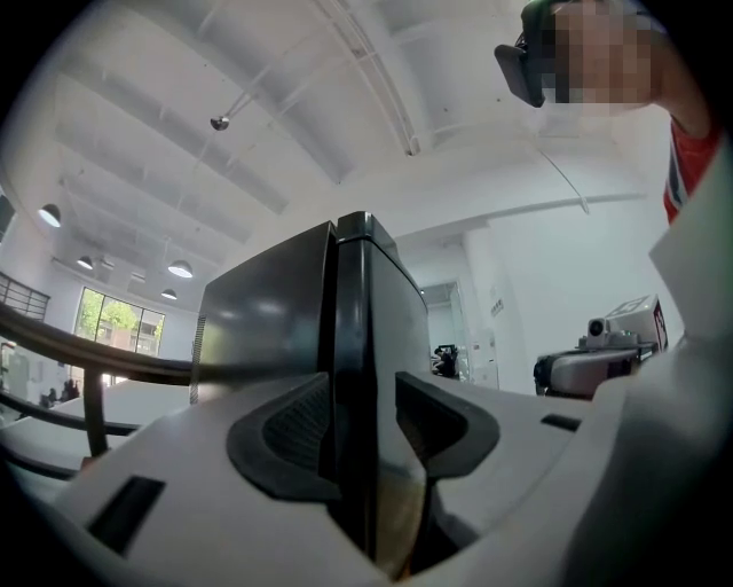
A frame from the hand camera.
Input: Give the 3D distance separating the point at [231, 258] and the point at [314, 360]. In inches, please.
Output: 218 in.
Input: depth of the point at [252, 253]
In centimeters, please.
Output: 340 cm.
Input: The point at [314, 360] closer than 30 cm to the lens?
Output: Yes.
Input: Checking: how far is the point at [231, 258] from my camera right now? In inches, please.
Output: 162 in.
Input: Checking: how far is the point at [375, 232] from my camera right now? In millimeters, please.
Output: 134 mm.
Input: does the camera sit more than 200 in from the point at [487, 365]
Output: No.
